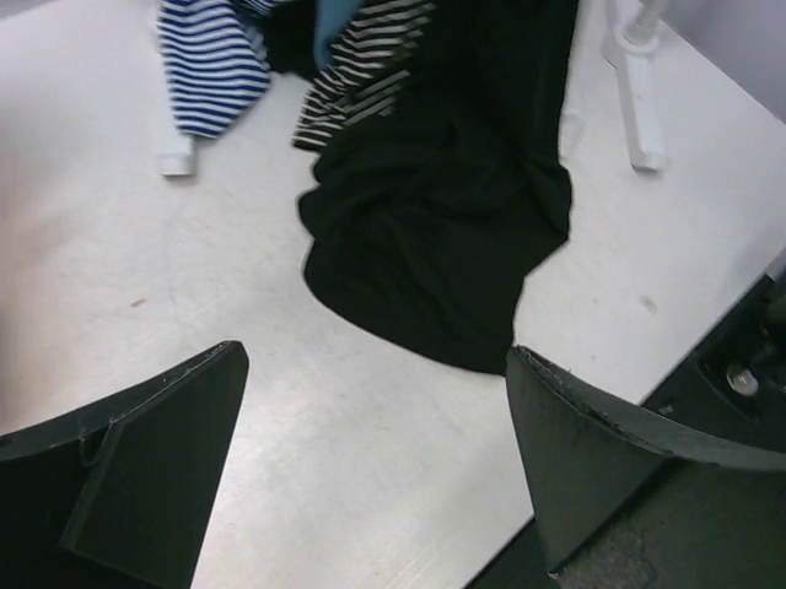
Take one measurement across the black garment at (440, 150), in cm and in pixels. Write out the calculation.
Real size ≈ 21.1 cm
Opposite edges: (370, 118), (568, 210)
Size in pixels = √((568 - 370)² + (210 - 118)²) = 218 px
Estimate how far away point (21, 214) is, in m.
0.424
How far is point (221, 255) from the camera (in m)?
0.433
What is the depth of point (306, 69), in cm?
50.1
